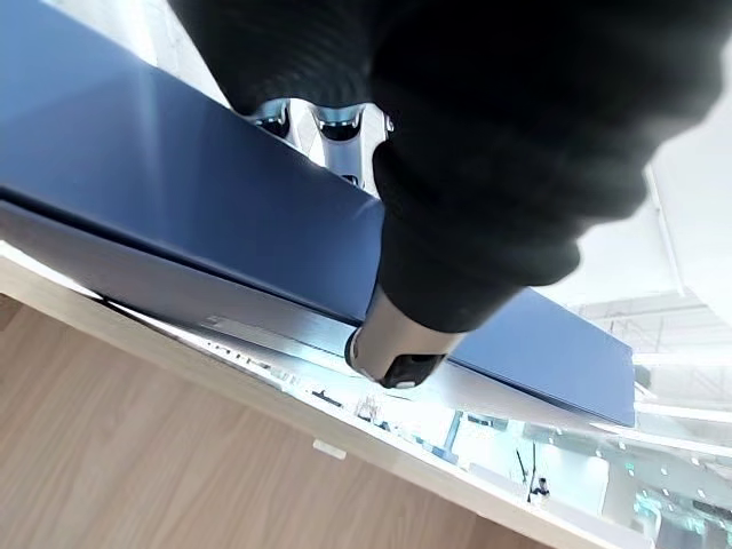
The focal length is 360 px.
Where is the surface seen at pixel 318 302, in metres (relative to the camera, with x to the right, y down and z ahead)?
(-0.017, 0.003, 0.109)

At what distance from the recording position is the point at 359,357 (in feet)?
0.371

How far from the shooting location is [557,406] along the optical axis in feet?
0.598

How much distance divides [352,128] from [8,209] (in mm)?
98

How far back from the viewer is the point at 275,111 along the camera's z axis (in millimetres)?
107

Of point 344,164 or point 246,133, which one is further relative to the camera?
point 344,164

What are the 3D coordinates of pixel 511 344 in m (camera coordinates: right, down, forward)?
(0.066, 0.024, 0.170)

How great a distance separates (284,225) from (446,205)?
0.060 meters

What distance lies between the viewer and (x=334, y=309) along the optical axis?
0.366 feet

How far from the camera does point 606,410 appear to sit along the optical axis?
0.201m

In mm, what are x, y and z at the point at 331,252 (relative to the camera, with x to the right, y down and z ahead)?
(-13, -13, 113)

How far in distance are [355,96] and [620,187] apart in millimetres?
60

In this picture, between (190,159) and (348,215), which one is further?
(348,215)

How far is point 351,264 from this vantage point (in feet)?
0.378

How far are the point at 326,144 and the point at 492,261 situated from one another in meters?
0.095

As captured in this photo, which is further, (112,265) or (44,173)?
(112,265)

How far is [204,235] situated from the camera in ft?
0.312

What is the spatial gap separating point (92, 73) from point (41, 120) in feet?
0.058

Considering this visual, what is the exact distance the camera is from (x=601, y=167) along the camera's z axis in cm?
5.2

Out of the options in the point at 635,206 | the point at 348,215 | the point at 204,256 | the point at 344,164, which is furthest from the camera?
the point at 344,164

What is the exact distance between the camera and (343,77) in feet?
0.245

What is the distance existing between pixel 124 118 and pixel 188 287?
0.050 metres

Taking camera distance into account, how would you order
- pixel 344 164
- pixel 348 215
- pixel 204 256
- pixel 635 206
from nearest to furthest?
pixel 635 206, pixel 204 256, pixel 348 215, pixel 344 164
